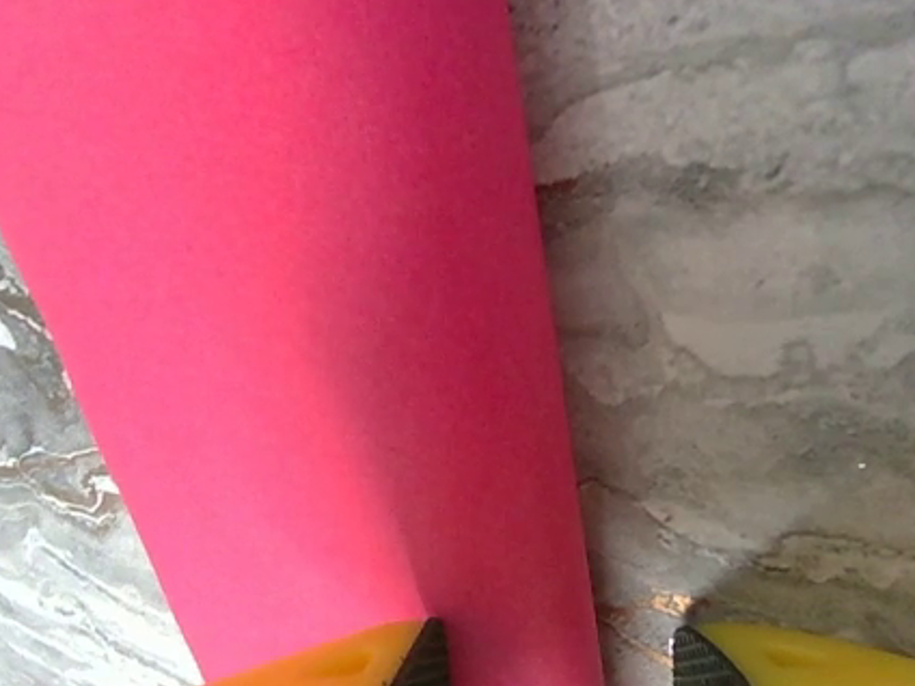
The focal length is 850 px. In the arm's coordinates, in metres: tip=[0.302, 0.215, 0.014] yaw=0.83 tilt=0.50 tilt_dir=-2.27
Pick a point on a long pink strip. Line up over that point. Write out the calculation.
Long pink strip: pixel (210, 39)
Spot straight below the gripper: (575, 652)
Offset right in the image ≈ -0.037 m
Offset up in the image ≈ 0.064 m
Image right, in the arm's axes = (cos(yaw), sin(yaw)) = (cos(0.83), sin(0.83)) = (0.675, 0.738)
Image up, in the arm's axes = (-sin(yaw), cos(yaw)) = (-0.738, 0.675)
Move = offset right · image right + offset up · image up = -0.037 · (0.675, 0.738) + 0.064 · (-0.738, 0.675) = (-0.072, 0.016) m
Goal = tip + move = (0.302, 0.215) + (-0.072, 0.016) = (0.230, 0.231) m
Length of the move = √((-0.072)² + 0.016²) = 0.074 m
Lined up already (within 0.02 m)? 0.074 ≥ 0.02, so no
